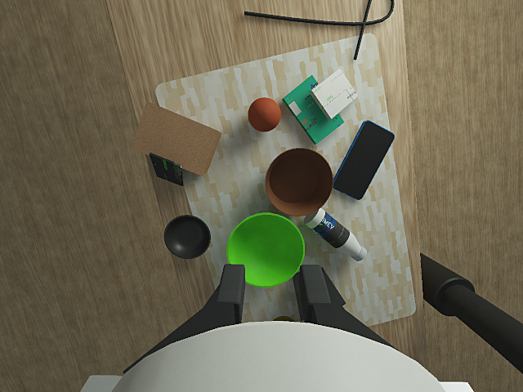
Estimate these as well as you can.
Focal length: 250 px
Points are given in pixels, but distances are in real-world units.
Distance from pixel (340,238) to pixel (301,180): 0.129 m
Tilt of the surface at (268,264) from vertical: 46°
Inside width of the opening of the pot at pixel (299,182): 0.115 m
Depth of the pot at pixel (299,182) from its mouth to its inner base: 0.054 m
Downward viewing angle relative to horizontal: 80°
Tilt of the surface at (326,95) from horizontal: 18°
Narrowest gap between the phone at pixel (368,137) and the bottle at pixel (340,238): 0.046 m
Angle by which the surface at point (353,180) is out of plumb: 90°
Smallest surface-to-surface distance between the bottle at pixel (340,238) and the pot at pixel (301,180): 0.012 m
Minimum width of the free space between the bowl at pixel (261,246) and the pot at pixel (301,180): 0.006 m
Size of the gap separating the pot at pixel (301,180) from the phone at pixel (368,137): 0.025 m
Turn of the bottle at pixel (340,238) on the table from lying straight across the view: 39°
